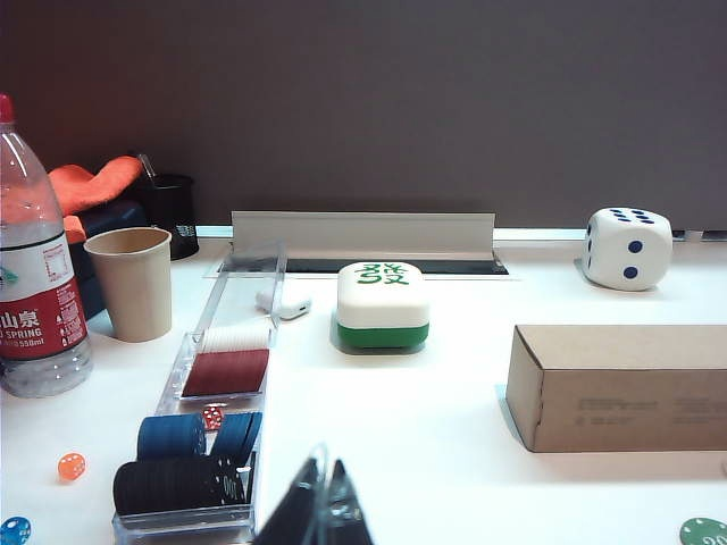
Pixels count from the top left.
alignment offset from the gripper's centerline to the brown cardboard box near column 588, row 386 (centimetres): 15.0 right, then 15.3 down
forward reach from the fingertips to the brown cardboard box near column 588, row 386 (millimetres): 201
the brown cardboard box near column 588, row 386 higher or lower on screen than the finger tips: higher
